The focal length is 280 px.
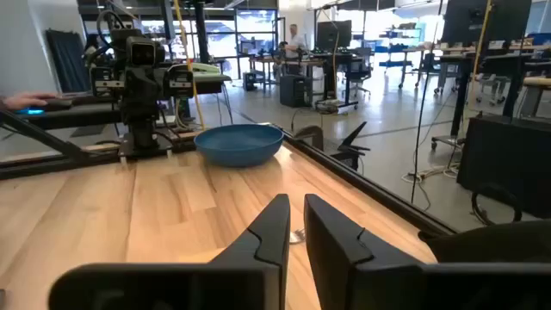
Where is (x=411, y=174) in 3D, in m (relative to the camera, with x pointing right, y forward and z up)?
(1.296, 2.628, -0.154)

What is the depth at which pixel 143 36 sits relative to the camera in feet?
1.861

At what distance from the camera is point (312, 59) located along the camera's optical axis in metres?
4.780

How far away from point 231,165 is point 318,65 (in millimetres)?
4521

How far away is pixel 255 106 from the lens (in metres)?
5.012

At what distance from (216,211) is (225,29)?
17.319 ft

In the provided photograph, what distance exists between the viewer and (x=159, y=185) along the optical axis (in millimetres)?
556

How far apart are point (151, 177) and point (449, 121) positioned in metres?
4.406

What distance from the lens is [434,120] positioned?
403.7 centimetres

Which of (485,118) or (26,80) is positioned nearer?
(485,118)

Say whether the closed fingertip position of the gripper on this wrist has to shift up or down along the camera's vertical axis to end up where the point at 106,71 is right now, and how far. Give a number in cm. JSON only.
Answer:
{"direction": "up", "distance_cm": 19.0}

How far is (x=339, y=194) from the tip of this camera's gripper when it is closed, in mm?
409

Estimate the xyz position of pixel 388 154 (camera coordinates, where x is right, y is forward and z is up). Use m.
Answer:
(1.284, 3.121, 0.041)

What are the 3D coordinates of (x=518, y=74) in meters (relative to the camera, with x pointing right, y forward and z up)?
(1.965, 2.215, 0.674)

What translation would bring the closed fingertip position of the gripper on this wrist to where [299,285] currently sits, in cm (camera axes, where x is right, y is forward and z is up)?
(1.7, 20.0, -12.3)

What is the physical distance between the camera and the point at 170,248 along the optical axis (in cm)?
37.4

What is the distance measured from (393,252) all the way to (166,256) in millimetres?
358

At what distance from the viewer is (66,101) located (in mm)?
1063

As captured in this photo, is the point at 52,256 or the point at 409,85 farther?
the point at 409,85

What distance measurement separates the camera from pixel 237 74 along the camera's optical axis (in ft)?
18.109

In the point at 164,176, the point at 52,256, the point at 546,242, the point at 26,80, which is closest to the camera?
the point at 546,242

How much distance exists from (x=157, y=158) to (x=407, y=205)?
57.3 centimetres

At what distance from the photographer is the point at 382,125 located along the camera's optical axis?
13.435 feet

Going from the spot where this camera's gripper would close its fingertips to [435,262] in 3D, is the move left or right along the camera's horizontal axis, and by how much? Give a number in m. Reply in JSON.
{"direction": "right", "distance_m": 0.185}

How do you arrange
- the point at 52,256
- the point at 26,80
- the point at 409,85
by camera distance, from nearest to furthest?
the point at 52,256 → the point at 26,80 → the point at 409,85

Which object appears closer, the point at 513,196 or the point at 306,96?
the point at 513,196

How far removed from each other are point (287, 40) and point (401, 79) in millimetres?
2274
